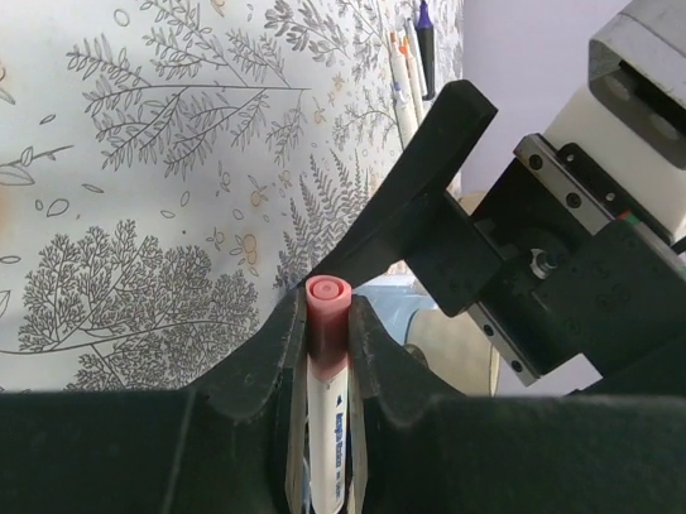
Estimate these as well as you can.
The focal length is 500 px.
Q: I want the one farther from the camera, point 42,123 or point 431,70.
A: point 431,70
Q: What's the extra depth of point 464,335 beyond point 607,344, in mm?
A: 310
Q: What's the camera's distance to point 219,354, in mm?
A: 238
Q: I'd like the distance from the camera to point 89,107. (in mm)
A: 165
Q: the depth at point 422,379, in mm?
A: 83
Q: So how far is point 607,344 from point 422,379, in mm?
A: 123
